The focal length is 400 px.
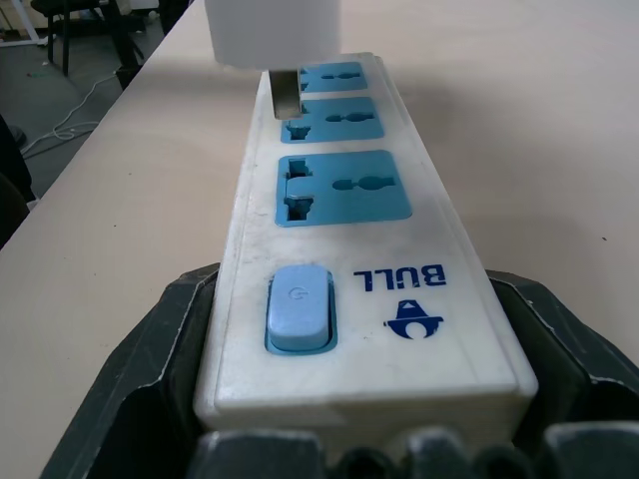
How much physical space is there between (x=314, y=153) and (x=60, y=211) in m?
0.124

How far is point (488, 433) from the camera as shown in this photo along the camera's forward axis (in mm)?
65

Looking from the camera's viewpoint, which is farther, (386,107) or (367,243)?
(386,107)

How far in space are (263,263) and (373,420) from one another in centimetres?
3.4

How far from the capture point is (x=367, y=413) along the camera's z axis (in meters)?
0.060

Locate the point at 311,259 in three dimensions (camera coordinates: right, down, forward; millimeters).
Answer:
(-1, 4, 77)

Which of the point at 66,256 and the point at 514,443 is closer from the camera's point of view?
the point at 514,443

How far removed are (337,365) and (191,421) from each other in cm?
2.5

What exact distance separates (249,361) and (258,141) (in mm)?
70

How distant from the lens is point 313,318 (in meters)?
0.065

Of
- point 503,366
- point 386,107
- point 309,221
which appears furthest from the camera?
point 386,107

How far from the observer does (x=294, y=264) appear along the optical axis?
72 mm

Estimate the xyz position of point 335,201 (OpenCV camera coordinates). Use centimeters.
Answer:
(0.5, -0.9, 9.0)

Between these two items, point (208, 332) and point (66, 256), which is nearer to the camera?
point (208, 332)

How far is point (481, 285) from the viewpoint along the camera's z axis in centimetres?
7.0

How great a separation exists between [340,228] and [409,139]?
4.5 centimetres

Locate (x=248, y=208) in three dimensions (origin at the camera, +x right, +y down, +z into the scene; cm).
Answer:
(-1.5, -0.7, 9.1)

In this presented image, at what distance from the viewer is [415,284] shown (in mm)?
71

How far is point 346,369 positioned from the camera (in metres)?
0.062

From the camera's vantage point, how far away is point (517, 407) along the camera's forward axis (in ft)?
0.202

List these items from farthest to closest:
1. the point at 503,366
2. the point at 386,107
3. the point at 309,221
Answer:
the point at 386,107 → the point at 309,221 → the point at 503,366

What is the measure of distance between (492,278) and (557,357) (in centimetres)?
2.1

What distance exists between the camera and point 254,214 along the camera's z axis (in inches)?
3.49
